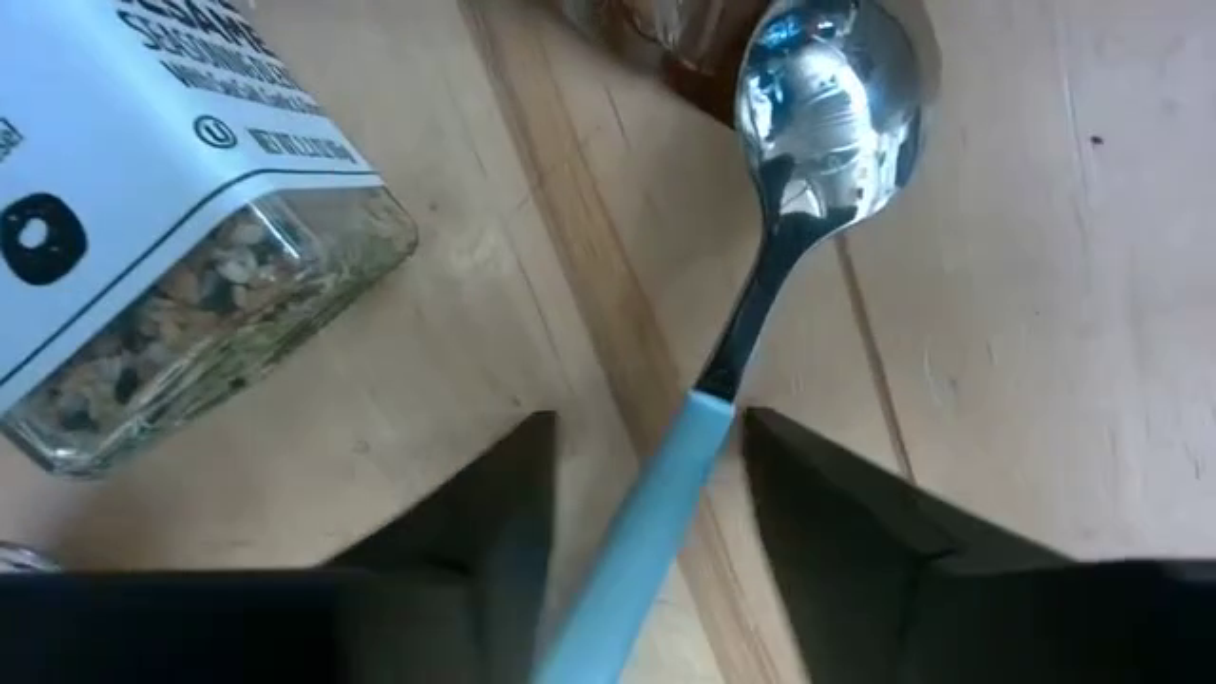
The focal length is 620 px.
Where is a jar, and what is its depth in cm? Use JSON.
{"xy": [162, 312], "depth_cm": 5.7}
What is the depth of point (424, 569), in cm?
5.7
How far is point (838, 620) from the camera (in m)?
0.074
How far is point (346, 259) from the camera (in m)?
0.072
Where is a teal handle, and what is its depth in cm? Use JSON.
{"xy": [584, 658], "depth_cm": 9.2}
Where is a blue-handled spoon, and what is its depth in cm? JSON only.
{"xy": [833, 88], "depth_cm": 7.8}
